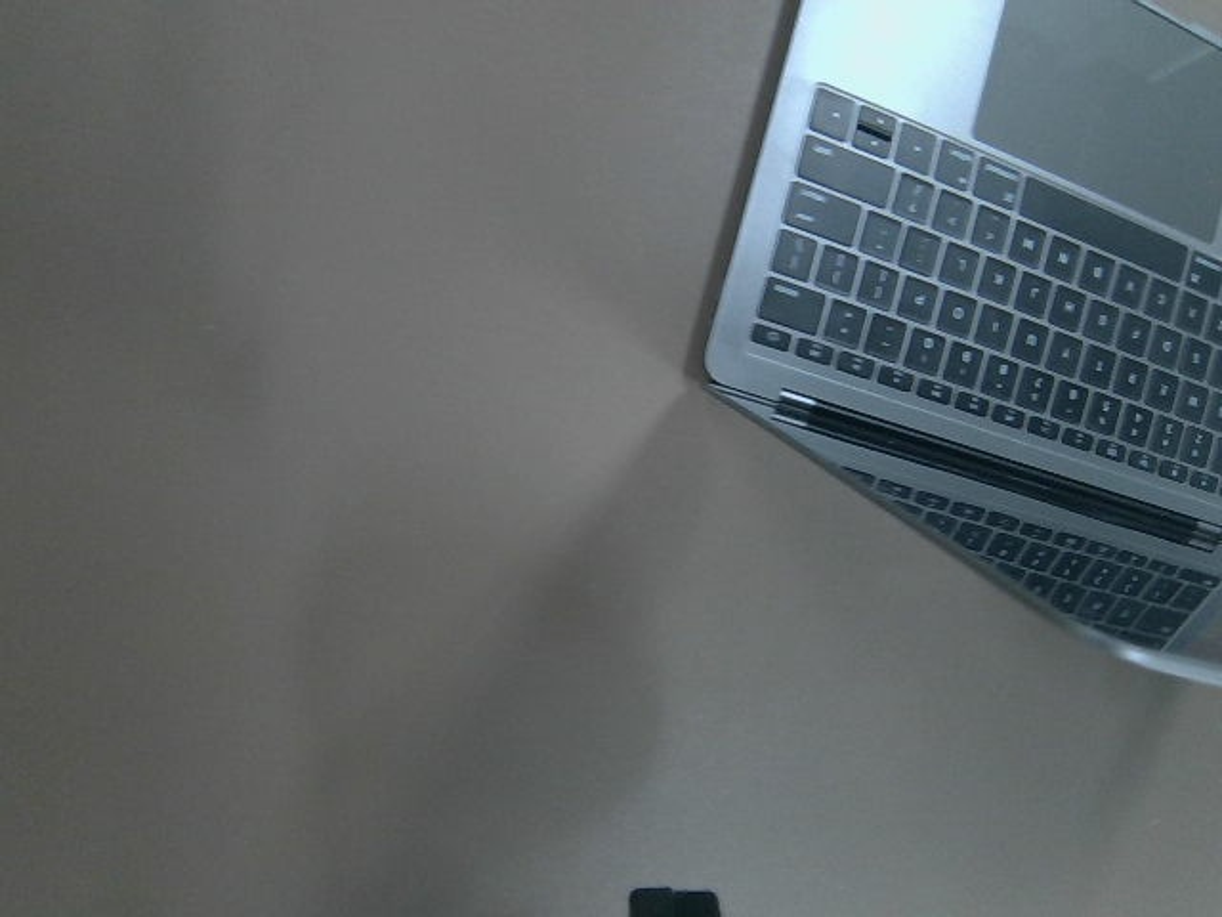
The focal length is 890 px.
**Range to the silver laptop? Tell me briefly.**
Seen from the camera, the silver laptop lies at a depth of 0.36 meters.

